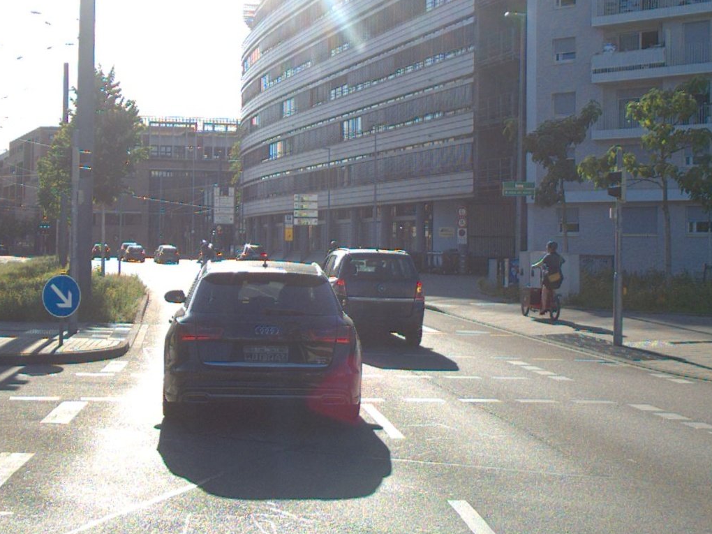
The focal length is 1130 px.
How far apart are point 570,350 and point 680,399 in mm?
7765

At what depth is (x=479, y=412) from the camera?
1174 cm

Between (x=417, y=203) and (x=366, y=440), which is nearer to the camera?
(x=366, y=440)

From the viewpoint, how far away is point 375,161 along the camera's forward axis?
6483 cm

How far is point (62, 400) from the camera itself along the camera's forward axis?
38.9ft

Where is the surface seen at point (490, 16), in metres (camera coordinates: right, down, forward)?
(7.49, -13.35, 62.72)

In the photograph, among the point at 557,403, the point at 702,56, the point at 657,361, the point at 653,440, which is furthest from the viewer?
the point at 702,56

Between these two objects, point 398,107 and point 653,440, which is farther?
point 398,107

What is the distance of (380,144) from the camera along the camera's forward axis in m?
77.4

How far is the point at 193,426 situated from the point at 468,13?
57153 mm

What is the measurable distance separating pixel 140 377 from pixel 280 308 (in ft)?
18.2

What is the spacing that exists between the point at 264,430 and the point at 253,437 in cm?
46

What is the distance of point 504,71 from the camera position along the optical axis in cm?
6302

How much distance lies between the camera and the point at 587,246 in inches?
2327

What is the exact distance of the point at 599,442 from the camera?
9732mm

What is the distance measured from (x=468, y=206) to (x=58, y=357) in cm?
5039

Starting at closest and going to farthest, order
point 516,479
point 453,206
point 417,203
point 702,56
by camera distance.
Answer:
1. point 516,479
2. point 702,56
3. point 453,206
4. point 417,203

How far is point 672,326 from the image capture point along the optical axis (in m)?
26.3

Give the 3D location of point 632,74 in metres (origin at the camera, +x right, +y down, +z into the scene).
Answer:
(13.73, -9.13, 56.26)

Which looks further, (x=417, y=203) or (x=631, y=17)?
(x=417, y=203)

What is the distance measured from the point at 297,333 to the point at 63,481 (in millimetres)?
2660

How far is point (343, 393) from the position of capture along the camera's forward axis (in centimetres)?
950

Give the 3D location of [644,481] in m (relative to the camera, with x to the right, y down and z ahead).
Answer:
(2.01, 1.42, 8.01)
